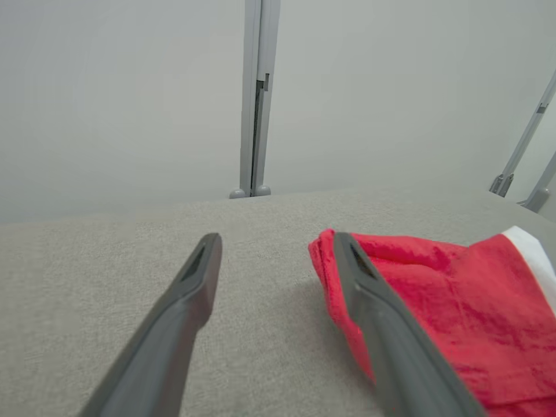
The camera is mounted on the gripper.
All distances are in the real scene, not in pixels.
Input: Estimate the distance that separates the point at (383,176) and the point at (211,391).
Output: Roughly 71.8 cm.
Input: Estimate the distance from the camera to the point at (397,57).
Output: Roughly 59.2 cm.
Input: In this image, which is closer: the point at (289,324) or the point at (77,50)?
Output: The point at (289,324).
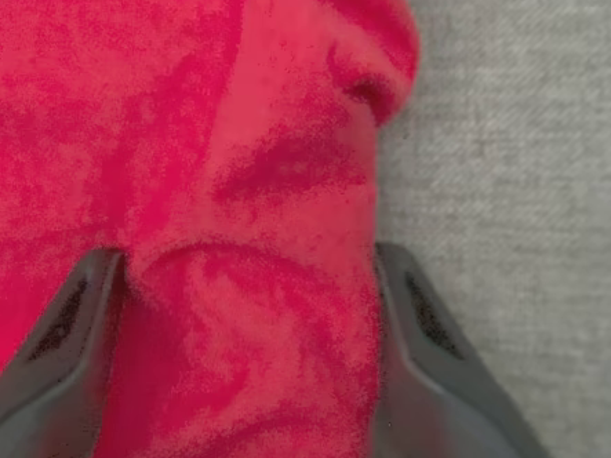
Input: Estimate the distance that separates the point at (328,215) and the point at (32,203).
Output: Roughly 5.1 cm.
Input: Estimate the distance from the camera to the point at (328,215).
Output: Roughly 9.5 cm.
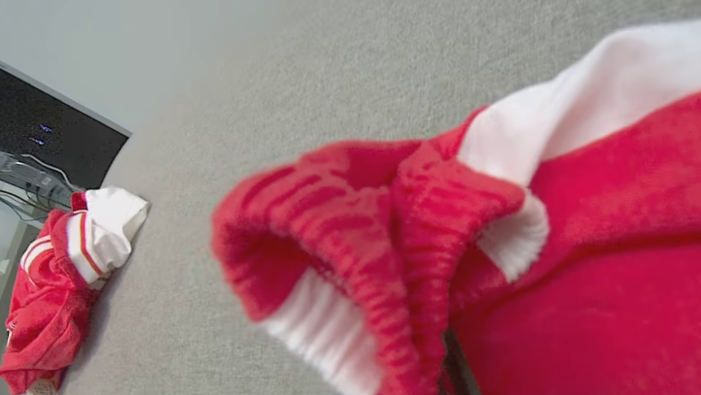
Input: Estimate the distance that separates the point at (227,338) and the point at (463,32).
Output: Roughly 17.2 cm.
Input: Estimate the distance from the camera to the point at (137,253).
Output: Roughly 34.9 cm.
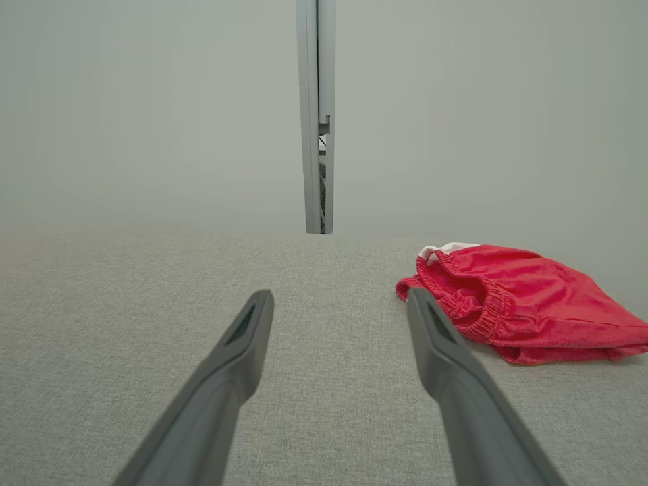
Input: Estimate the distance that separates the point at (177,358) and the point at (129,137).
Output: Roughly 54.0 cm.
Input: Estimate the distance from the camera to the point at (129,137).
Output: Roughly 63.0 cm.
